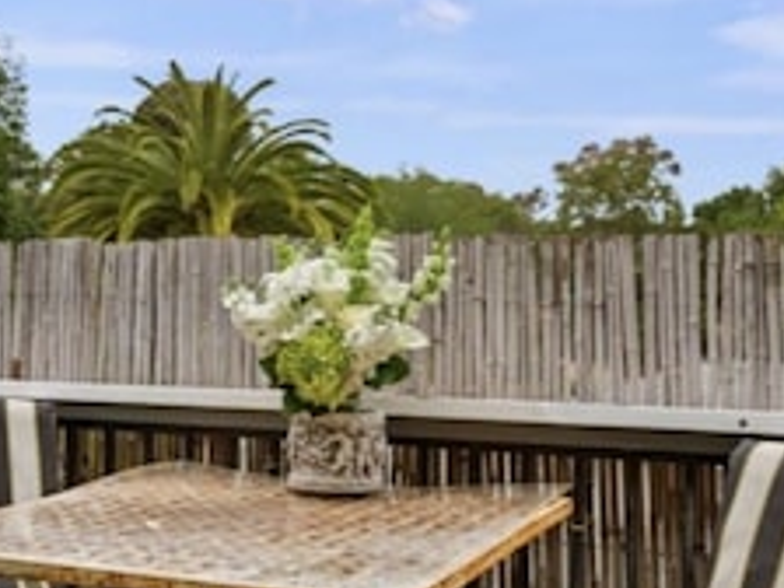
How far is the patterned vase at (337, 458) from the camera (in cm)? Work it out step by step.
Endpoints: (284, 453), (390, 453)
Real span ≈ 22.7 cm
Span in the image = 390 − 284 = 106 px
Focal length ≈ 1240 px
Distance from the camera = focal length × real span / span in the image = 1240 × 22.7 / 106 = 265.5 cm
